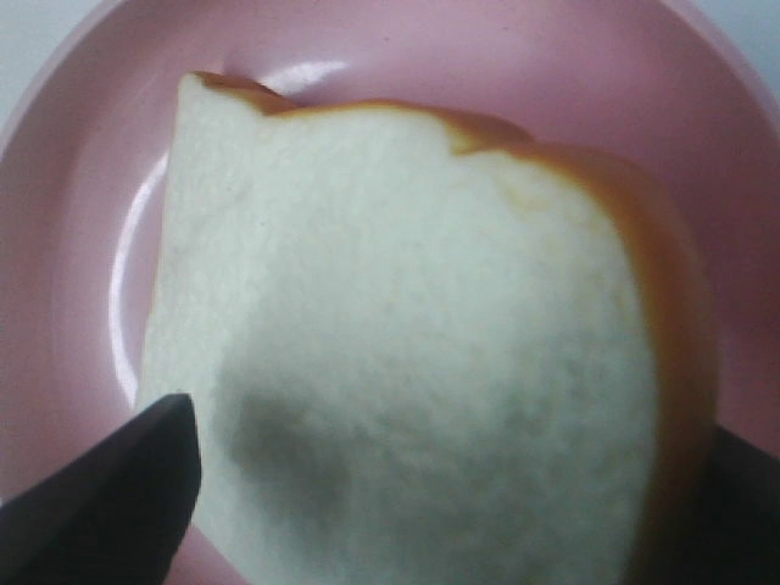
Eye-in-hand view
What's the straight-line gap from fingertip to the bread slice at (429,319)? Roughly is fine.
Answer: 3 centimeters
